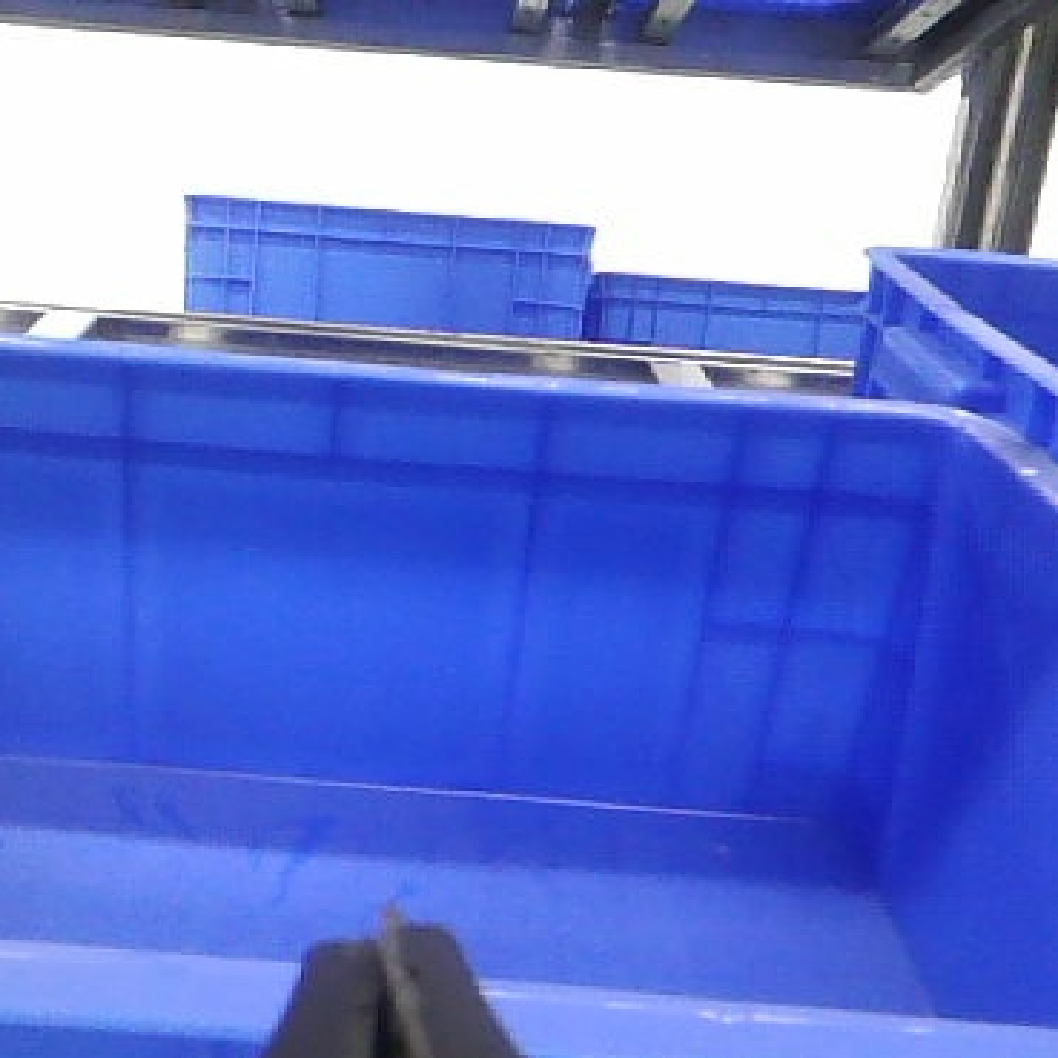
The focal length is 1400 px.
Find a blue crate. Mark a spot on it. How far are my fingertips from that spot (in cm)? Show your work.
Where the fingertips would meet: pixel (383, 1039), depth: about 11.7 cm
Blue crate: pixel (285, 259), depth: about 138.4 cm
Ahead = object depth - fingertip depth = 138.4 - 11.7 = 126.7 cm
Right of the fingertips: about -8.9 cm
Down from the fingertips: about -42.4 cm
Total distance = sqrt(ahead^2 + right^2 + down^2) = sqrt(126.7^2 + (-8.9)^2 + (-42.4)^2) = 133.9 cm
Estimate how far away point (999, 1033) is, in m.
0.186
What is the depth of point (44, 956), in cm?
18.6
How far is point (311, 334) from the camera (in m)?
1.083
